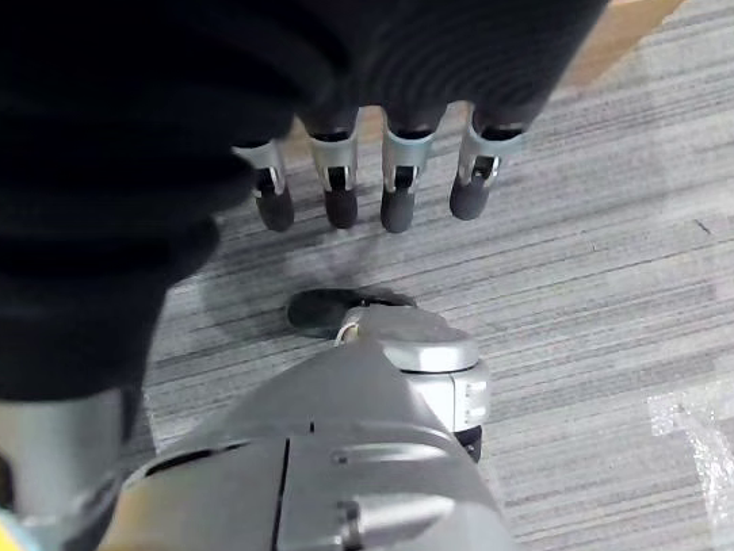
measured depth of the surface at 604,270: 0.629 metres.
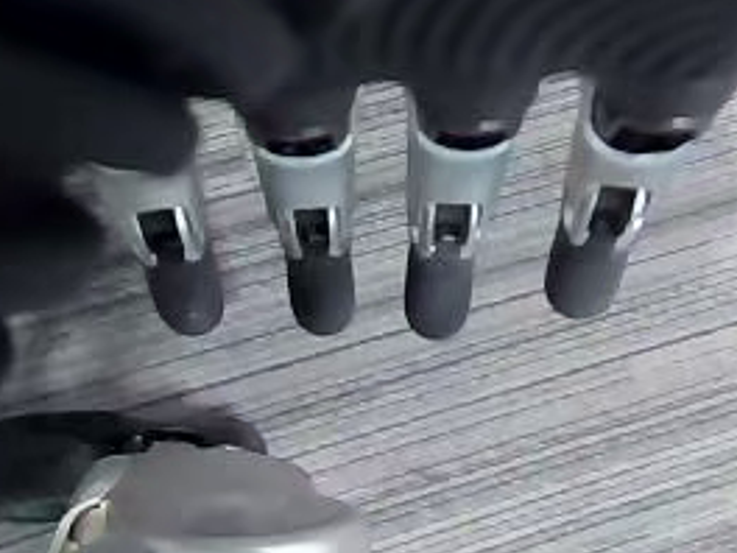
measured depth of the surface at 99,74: 0.070 metres.
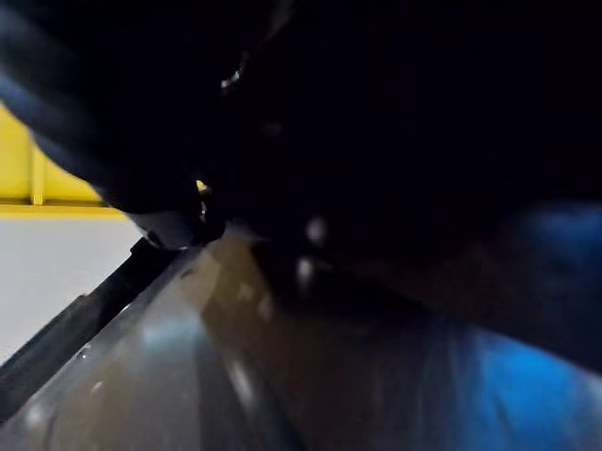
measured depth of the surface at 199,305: 0.117 metres.
